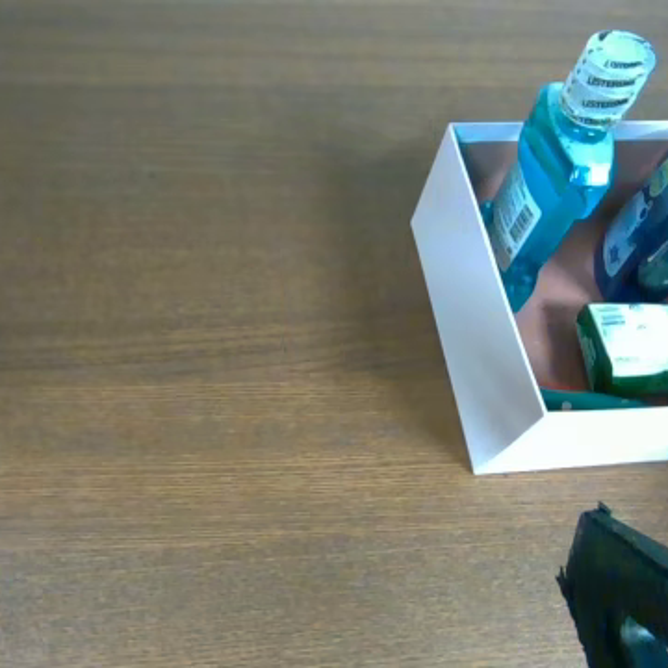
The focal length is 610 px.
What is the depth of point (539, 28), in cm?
57.9
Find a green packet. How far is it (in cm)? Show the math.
Location: (657, 346)
Edge pixels: (662, 305), (662, 396)
Apparent size = 396 - 305 = 91 px
Physical size ≈ 5.8 cm
Depth = focal length * physical size / apparent size = 610 * 5.8 / 91 = 38.9 cm
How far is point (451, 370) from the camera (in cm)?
38.2
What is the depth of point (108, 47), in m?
0.523
